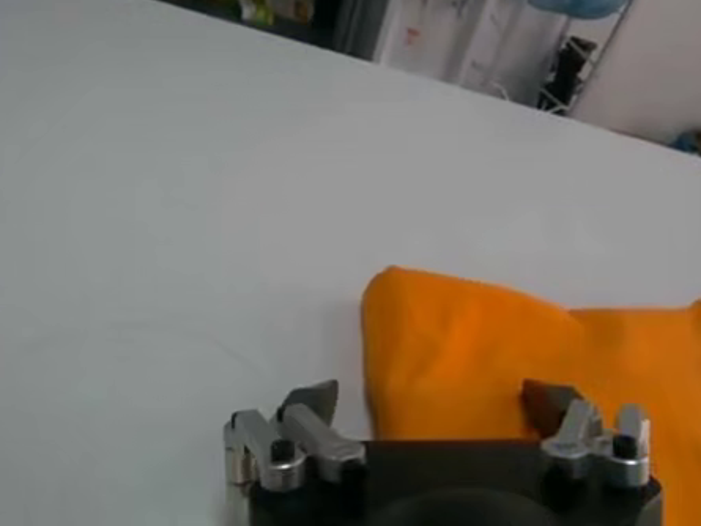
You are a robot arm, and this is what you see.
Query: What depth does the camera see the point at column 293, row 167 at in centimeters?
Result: 36.2 centimetres
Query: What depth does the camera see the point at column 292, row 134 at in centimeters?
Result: 39.5 centimetres
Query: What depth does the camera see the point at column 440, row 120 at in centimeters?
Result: 49.4 centimetres
